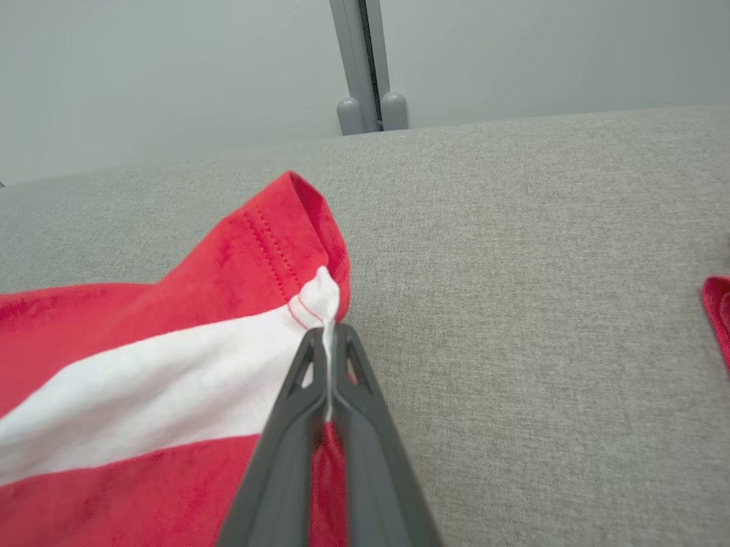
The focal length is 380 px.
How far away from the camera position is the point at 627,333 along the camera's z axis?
169 mm

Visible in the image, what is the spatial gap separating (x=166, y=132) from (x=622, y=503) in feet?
2.797

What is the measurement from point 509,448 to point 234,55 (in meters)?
0.682

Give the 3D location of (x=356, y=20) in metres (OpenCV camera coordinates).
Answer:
(-0.014, -0.356, 0.555)

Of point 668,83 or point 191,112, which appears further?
point 191,112

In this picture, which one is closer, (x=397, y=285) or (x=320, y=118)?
(x=397, y=285)

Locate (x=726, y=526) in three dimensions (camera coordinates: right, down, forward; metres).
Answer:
(0.112, 0.078, 0.115)

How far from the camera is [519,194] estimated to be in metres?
0.251

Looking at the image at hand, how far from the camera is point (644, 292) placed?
0.181 m

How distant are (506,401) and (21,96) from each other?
1030 mm

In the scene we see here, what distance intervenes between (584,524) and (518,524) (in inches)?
0.82

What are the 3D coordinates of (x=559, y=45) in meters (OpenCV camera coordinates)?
(0.253, -0.298, 0.537)

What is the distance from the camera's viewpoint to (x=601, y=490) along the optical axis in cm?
13.1

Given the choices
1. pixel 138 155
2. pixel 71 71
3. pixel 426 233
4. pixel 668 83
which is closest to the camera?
pixel 426 233

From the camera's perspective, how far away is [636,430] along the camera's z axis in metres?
0.141

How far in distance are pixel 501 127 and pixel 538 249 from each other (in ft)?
0.430

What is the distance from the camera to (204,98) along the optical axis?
0.669 meters

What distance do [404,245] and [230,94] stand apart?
0.579 metres

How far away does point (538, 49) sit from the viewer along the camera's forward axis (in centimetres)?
54.4

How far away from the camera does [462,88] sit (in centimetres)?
59.2

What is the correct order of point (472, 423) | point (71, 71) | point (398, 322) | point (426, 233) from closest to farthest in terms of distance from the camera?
1. point (472, 423)
2. point (398, 322)
3. point (426, 233)
4. point (71, 71)

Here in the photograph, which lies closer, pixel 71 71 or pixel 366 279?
pixel 366 279

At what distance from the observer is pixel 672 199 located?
21.8 centimetres
